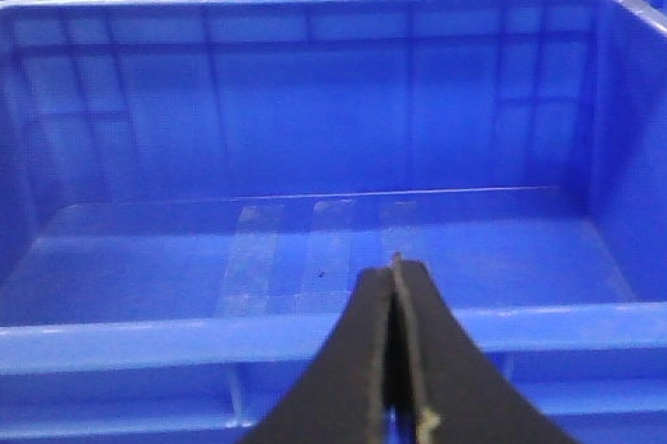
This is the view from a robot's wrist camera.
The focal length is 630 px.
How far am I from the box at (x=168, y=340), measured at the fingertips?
About 0.071 metres.
